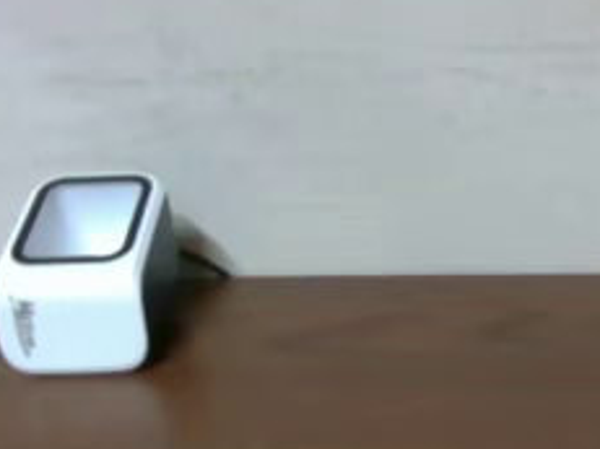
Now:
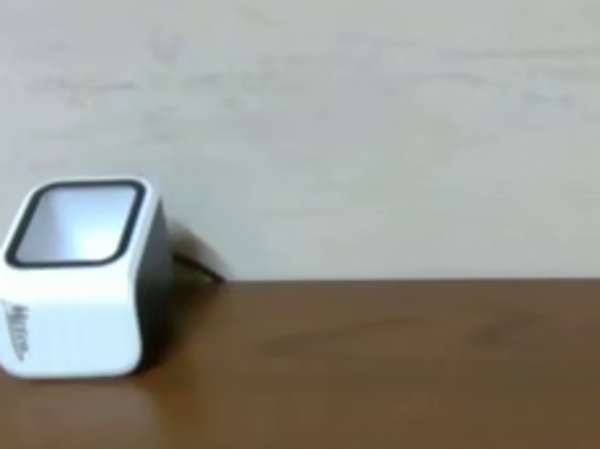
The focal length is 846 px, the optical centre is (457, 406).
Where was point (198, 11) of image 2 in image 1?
[204, 6]
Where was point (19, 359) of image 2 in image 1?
[26, 354]
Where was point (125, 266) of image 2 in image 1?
[131, 261]
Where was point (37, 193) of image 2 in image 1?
[43, 189]
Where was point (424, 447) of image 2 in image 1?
[430, 443]
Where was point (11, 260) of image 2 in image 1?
[18, 256]
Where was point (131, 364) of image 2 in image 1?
[137, 360]
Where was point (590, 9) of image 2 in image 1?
[597, 3]
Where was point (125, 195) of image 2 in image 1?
[131, 191]
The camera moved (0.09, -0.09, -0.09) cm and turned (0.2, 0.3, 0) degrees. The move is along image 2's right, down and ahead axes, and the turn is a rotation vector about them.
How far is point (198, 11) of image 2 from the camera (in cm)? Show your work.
Same point in image 1: (204, 6)
Lens distortion: small
With the camera's turn undone = (204, 6) rotated by (-0.2, -0.3, 0) degrees = (200, 9)
Disparity in x = 200 - 198 = 2 px, too small to triangulate
Estimated depth ~ 50.7 cm
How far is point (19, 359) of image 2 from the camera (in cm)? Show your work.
Same point in image 1: (26, 354)
Lens distortion: small
With the camera's turn undone = (26, 354) rotated by (-0.2, -0.3, 0) degrees = (20, 357)
Disparity in y = 357 - 359 = -2 px, too small to triangulate
Estimated depth ~ 47.0 cm
